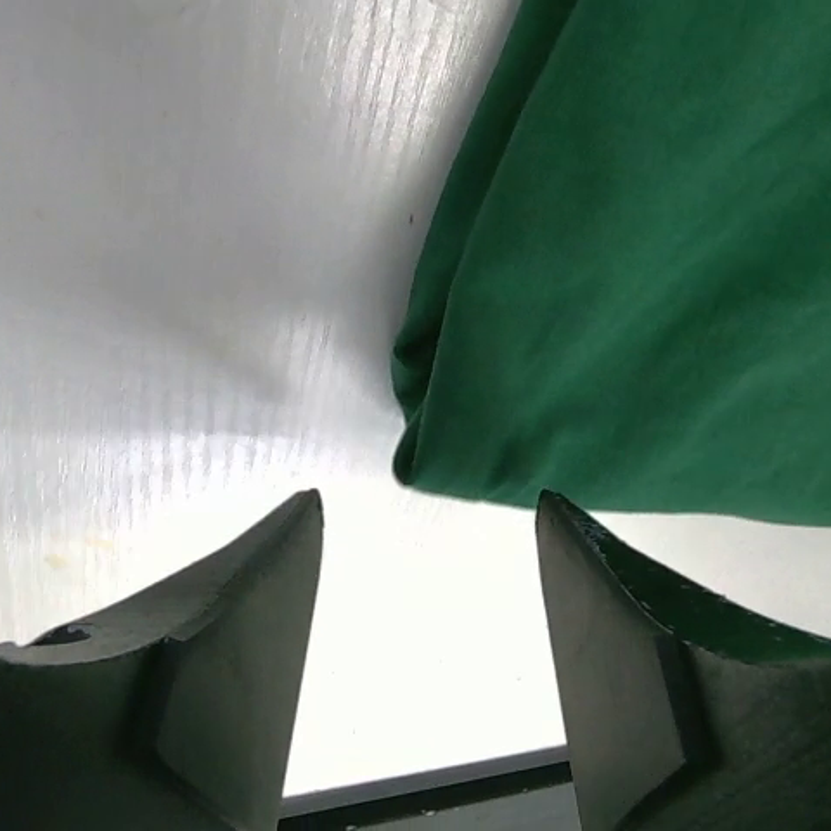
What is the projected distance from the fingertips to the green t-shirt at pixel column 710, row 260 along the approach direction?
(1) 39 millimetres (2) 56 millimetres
(2) 56 millimetres
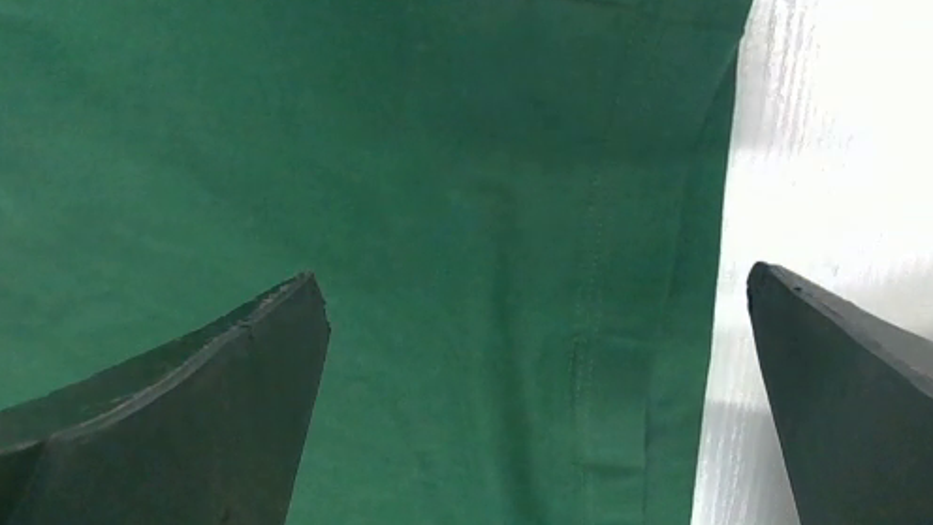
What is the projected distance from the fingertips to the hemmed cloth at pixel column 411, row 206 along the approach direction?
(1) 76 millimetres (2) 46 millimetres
(2) 46 millimetres
